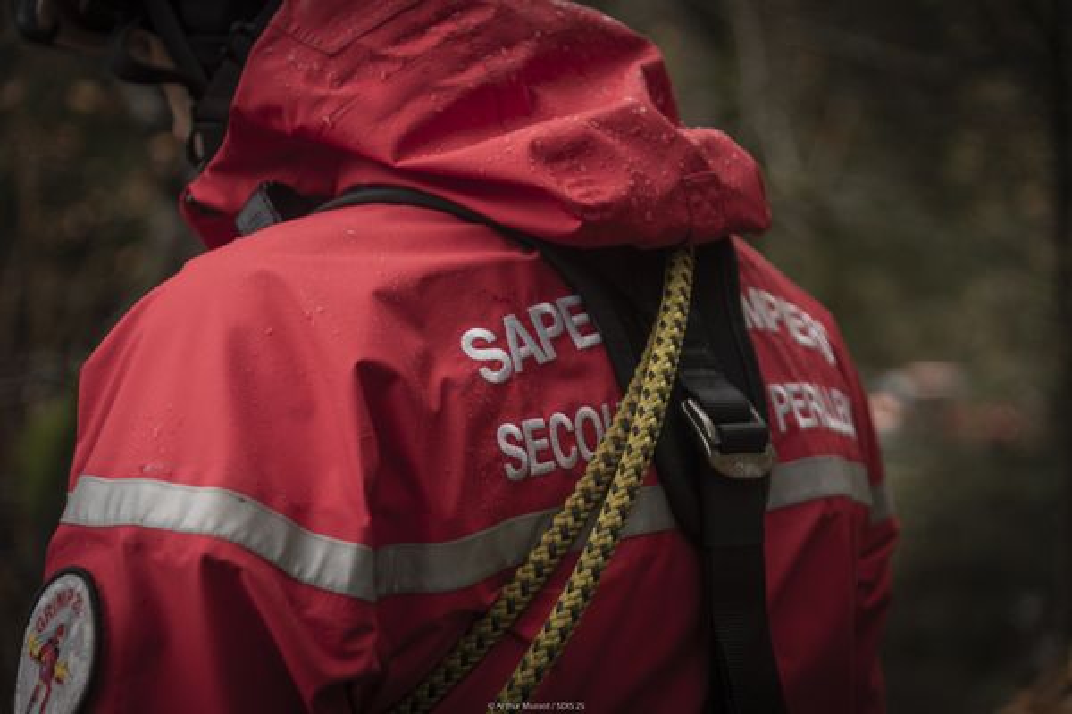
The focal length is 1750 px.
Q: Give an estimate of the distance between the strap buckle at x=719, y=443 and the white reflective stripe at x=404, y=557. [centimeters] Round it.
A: 21 cm
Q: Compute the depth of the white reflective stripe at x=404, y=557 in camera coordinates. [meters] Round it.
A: It's roughly 1.03 m from the lens.
